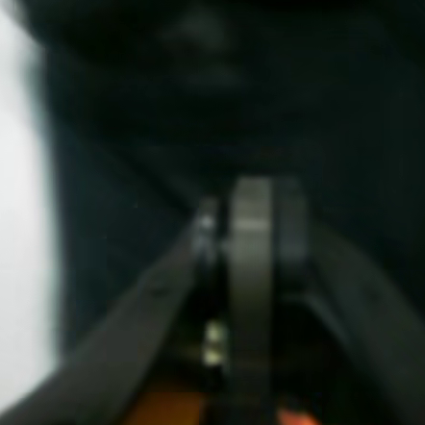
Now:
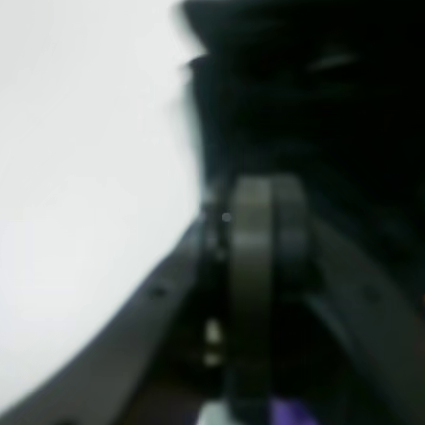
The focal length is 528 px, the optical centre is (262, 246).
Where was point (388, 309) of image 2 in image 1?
on the gripper
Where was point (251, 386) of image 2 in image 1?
on the gripper
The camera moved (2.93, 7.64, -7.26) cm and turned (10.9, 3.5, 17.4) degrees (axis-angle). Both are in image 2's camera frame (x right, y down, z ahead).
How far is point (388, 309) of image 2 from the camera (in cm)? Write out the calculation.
Same point in image 1: it moves with the camera, so can't triangulate
Estimated depth ≈ 8.1 cm
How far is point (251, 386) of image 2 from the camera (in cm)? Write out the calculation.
Same point in image 1: it moves with the camera, so can't triangulate
Estimated depth ≈ 9.9 cm
